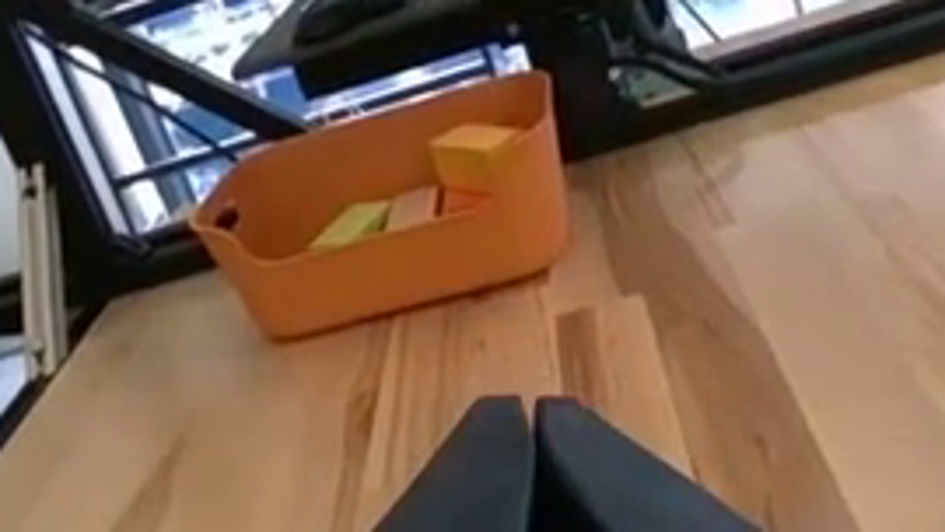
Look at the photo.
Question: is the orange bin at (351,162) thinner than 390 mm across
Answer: Yes

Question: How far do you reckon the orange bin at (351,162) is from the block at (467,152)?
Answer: 104 mm

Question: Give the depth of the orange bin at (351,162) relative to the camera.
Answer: 712 mm

